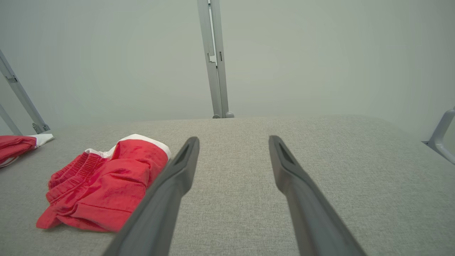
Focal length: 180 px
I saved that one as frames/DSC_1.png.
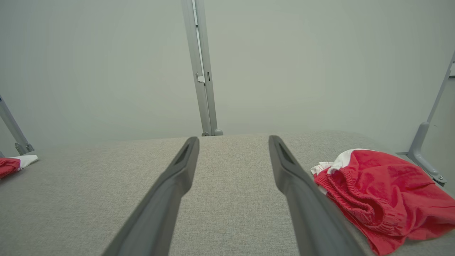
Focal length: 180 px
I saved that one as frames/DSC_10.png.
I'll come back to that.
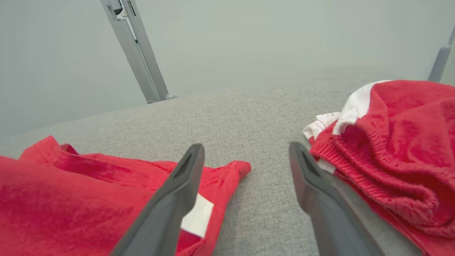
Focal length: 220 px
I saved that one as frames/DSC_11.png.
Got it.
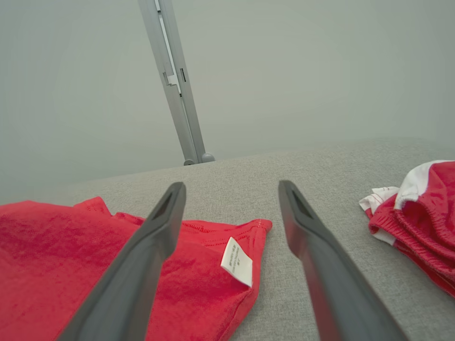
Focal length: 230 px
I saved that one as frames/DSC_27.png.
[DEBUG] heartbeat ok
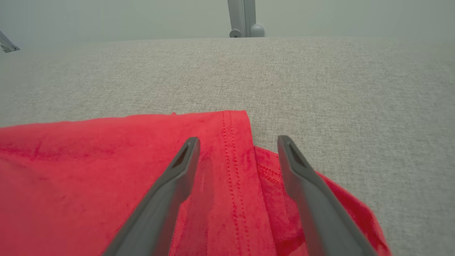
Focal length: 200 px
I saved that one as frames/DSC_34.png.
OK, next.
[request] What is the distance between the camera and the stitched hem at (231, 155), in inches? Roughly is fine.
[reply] 5 inches
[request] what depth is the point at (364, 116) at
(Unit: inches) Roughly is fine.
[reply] 6 inches
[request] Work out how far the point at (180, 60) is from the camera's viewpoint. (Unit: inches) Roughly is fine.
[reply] 10 inches
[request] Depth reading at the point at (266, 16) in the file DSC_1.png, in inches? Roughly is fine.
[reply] 24 inches
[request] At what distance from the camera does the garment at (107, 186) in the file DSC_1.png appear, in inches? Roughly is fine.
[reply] 9 inches
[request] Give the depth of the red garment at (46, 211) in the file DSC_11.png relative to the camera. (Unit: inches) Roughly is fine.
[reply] 5 inches
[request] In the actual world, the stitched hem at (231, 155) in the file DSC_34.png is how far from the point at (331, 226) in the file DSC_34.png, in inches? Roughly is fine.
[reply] 3 inches
